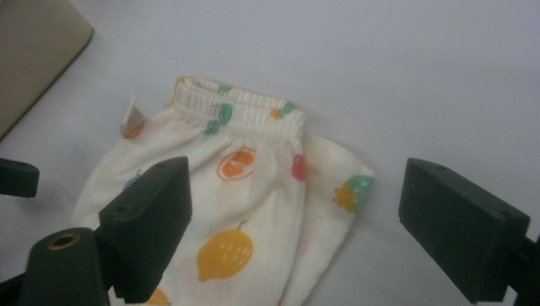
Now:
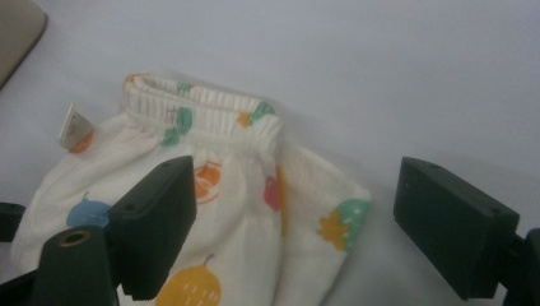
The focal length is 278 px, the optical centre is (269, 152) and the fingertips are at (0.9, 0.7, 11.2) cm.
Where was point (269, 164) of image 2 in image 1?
[297, 146]
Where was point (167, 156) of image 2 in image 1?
[207, 143]
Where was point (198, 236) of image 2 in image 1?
[234, 205]
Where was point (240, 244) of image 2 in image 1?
[269, 211]
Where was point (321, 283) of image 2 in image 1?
[334, 240]
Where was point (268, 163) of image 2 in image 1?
[296, 145]
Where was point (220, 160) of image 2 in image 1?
[254, 145]
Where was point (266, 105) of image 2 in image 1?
[291, 104]
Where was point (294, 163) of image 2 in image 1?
[315, 148]
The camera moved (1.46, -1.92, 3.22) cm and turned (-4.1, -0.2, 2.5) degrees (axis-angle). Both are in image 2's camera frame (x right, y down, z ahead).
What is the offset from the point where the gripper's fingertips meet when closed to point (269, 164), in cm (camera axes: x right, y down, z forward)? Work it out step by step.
Same point in image 1: (297, 146)
Lens distortion: small
Corrected for the turn = (297, 146) rotated by (4.1, 0.2, -2.5) degrees = (297, 125)
Shift in y = 125 - 164 = -39 px
Pixels from centre = 125 - 152 = -27 px
Depth = (focal length * move down - pixels from centre * move ahead) / shift = (278 * (-1.92) - (-27) * 3.22) / (-39) = (-533.76 - (-86.94)) / (-39) = -446.82 / (-39) = 11.5 cm
Right of the camera = (x - centre x) * depth / focal length = (269 - 269) * 11.5 / 278 = 0.0 cm
Down from the camera = (y - centre y) * depth / focal length = (164 - 152) * 11.5 / 278 = 0.5 cm
Offset = (right, down, depth) - fingertips = (0.0, 0.5, 11.5) - (0.9, 0.7, 11.2) = (-0.9, -0.2, 0.3) cm
Between the fingers? yes
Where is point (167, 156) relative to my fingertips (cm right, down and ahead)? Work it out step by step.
Same point in image 1: (207, 143)
Lens distortion: small
Corrected for the turn = (207, 143) rotated by (4.1, 0.2, -2.5) degrees = (207, 126)
Shift in x = 207 - 167 = 40 px
Pixels from centre = 207 - 269 = -62 px
Depth = (focal length * move right - pixels from centre * move ahead) / shift = (278 * 1.46 - (-62) * 3.22) / 40 = (405.88 - (-199.64)) / 40 = 605.52 / 40 = 15.1 cm
Right of the camera = (x - centre x) * depth / focal length = (167 - 269) * 15.1 / 278 = -5.5 cm
Down from the camera = (y - centre y) * depth / focal length = (156 - 152) * 15.1 / 278 = 0.2 cm
Offset = (right, down, depth) - fingertips = (-5.5, 0.2, 15.1) - (0.9, 0.7, 11.2) = (-6.4, -0.5, 3.9) cm
Between the fingers? no
